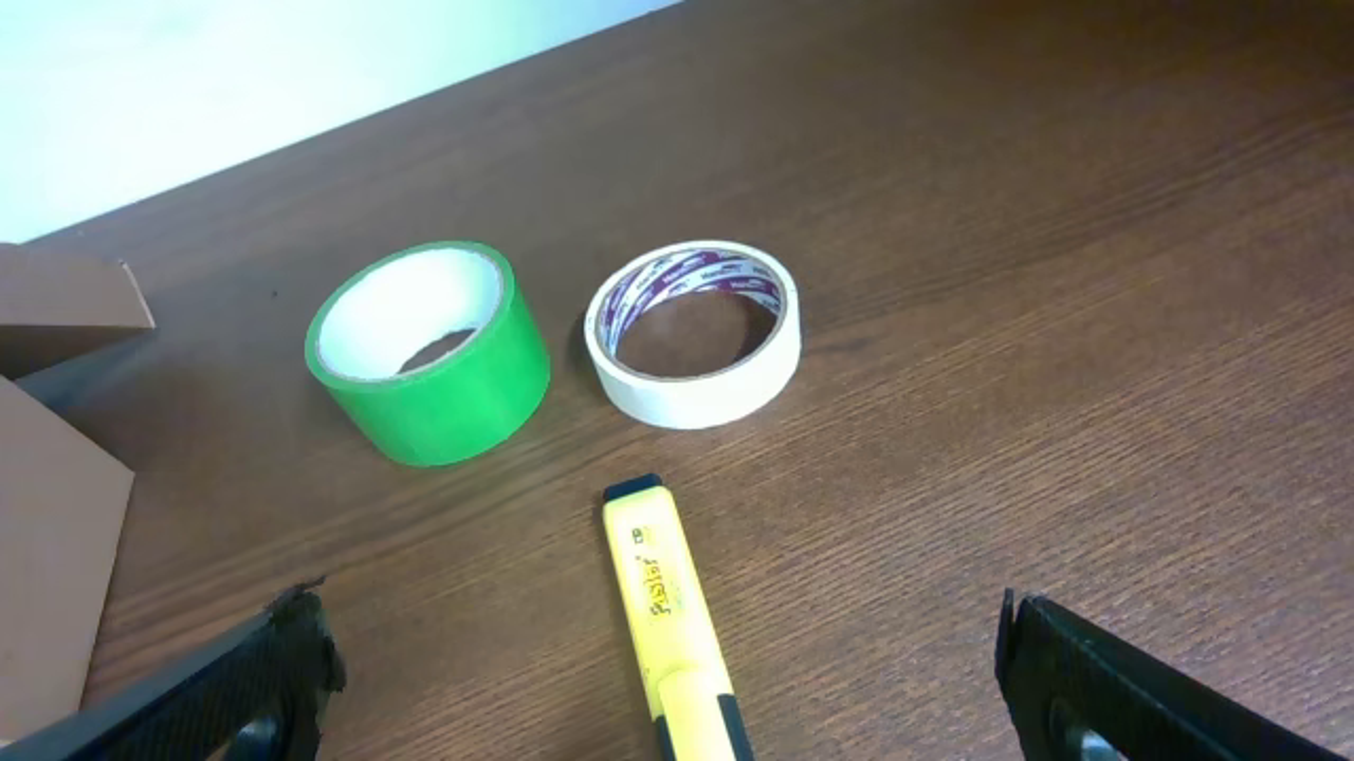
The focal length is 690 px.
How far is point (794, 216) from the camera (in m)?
0.358
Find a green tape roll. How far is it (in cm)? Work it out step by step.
Pixel: (434, 413)
Opposite edges: (339, 402), (524, 309)
Size in the image = sqrt((524 - 339)^2 + (402 - 309)^2) = 207 px
Physical size ≈ 8.0 cm
Depth = focal length * physical size / size in the image = 690 * 8.0 / 207 = 26.7 cm
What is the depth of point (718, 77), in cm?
47.9
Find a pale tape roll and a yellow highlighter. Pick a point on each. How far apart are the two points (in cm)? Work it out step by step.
Pale tape roll: pixel (703, 265), depth ≈ 31.8 cm
Yellow highlighter: pixel (688, 688), depth ≈ 19.7 cm
Difference in the image plane ≈ 14.2 cm
Depth difference = 31.8 - 19.7 = 12.1 cm
Straight-line distance = sqrt(difference in the image plane^2 + depth difference^2) = sqrt(14.2^2 + 12.1^2) = 18.7 cm
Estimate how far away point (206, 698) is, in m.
0.069
